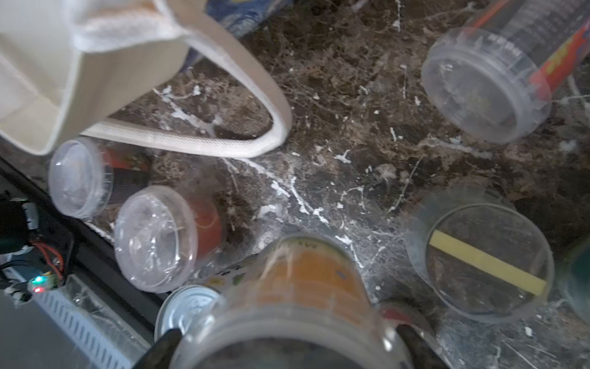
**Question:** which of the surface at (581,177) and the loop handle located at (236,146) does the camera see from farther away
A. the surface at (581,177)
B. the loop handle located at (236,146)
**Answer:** B.

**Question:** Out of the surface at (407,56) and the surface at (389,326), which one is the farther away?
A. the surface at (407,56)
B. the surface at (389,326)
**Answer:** A.

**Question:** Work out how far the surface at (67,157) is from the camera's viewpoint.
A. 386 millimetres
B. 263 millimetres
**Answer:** B.

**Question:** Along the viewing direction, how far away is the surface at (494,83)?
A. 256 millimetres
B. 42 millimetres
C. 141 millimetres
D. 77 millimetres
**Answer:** C.

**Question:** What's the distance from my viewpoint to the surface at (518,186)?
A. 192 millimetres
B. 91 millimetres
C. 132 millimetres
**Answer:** A.

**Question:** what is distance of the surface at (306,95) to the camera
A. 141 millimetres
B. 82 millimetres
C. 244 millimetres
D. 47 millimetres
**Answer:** C.

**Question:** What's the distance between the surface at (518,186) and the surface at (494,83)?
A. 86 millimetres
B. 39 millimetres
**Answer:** A.

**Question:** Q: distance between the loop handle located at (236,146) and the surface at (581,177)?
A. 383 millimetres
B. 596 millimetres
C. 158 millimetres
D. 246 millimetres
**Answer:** D.

